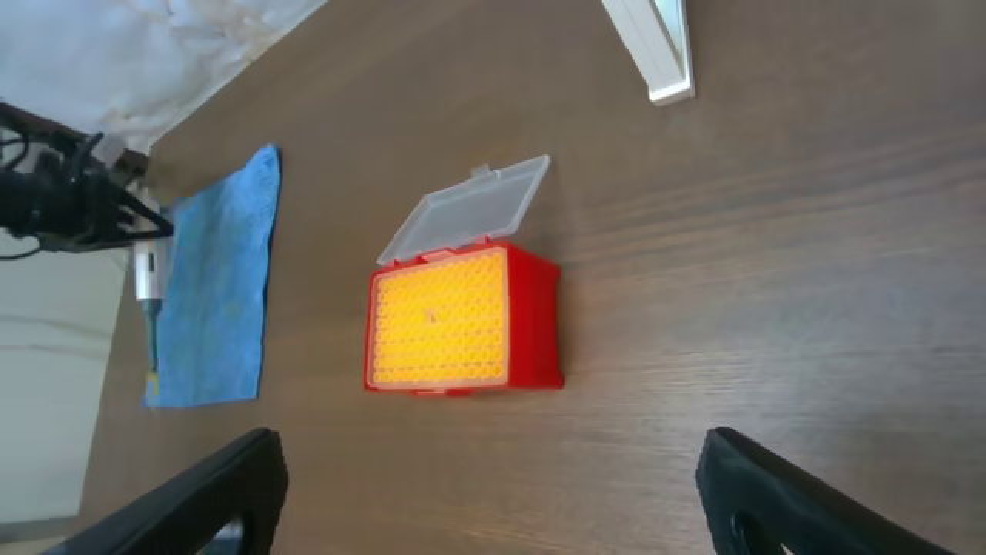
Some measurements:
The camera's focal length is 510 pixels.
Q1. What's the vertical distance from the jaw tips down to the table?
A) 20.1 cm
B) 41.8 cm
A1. A)

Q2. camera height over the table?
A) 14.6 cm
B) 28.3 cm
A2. B)

